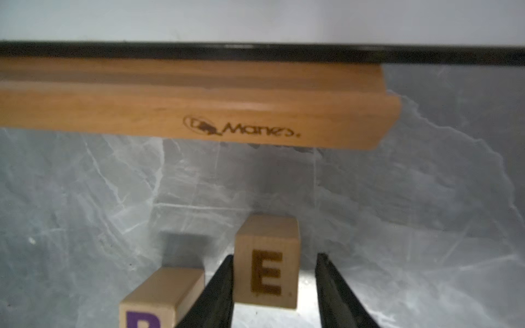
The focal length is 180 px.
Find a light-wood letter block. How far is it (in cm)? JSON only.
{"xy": [267, 256], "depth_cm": 8.2}
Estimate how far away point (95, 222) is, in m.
0.122
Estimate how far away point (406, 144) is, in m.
0.104
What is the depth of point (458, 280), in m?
0.103
